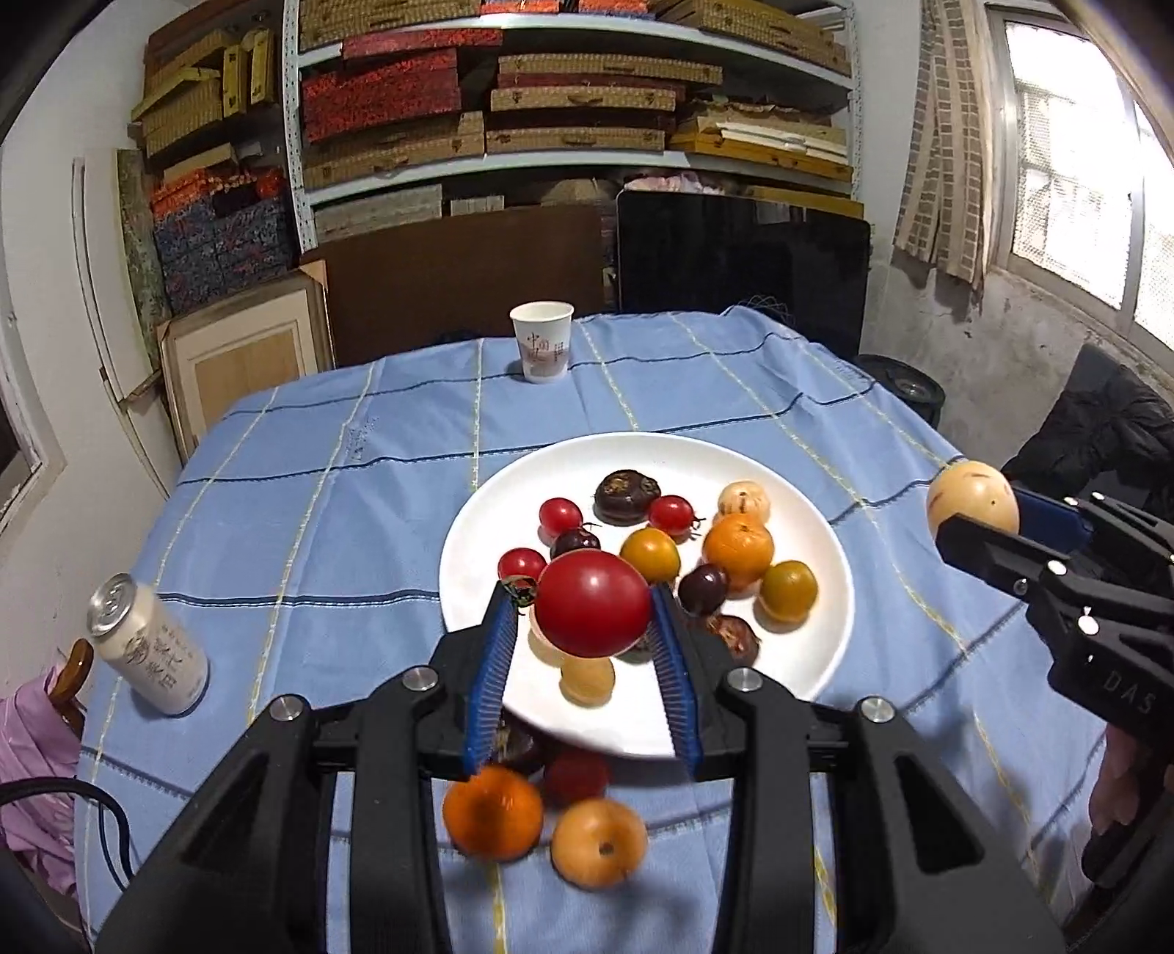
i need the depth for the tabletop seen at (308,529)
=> roughly 13.1 in
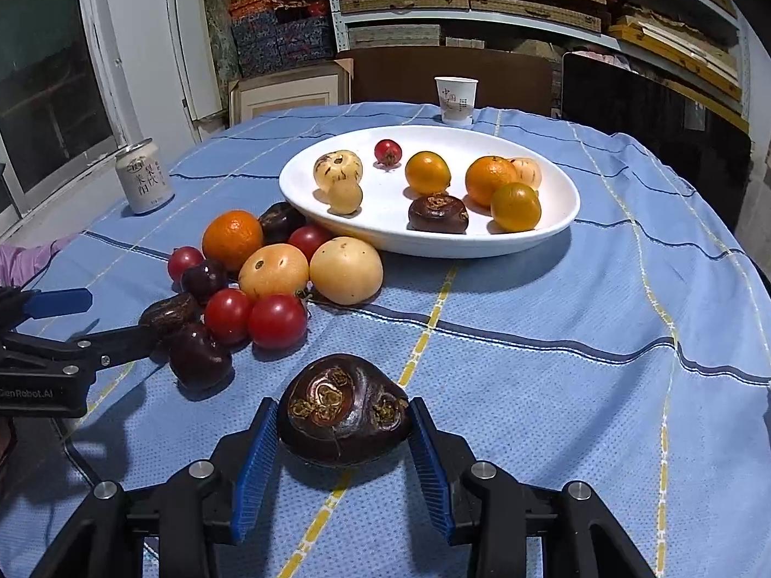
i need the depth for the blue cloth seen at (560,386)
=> roughly 5.4 in
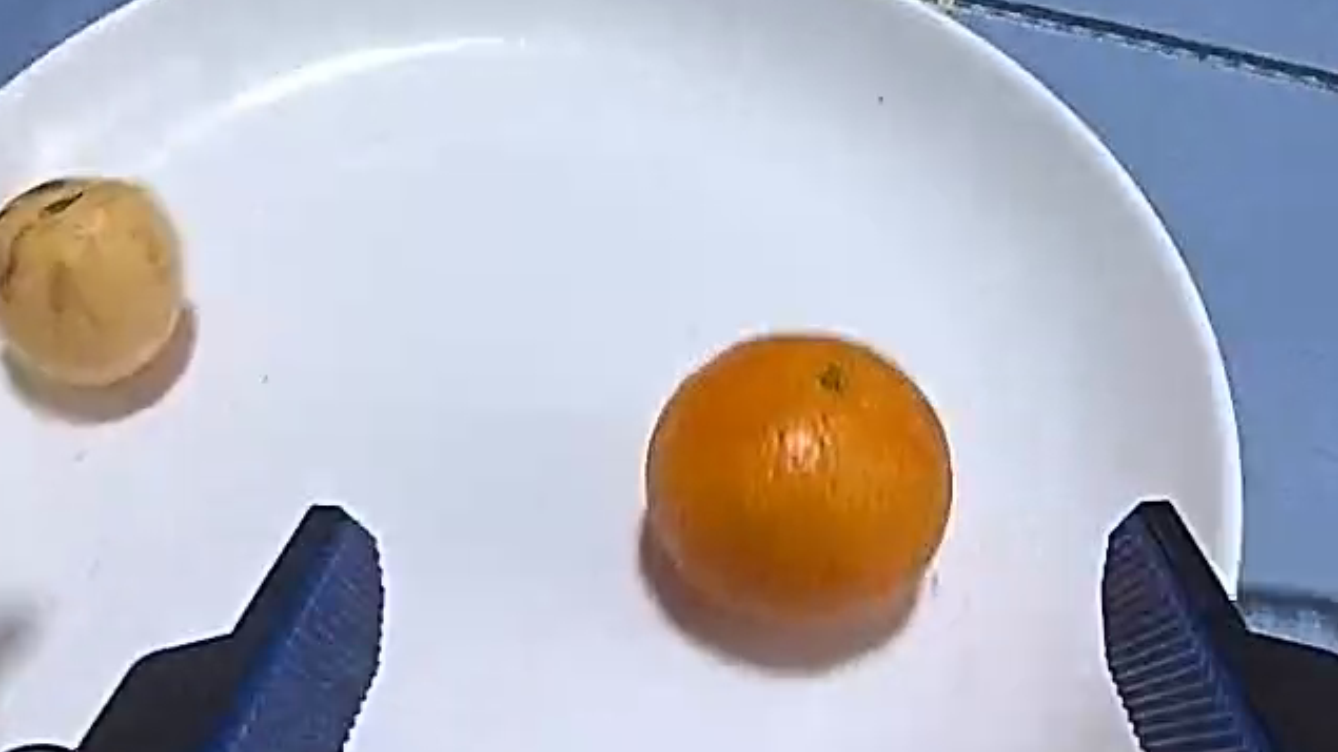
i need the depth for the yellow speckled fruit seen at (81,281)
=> roughly 8.1 in
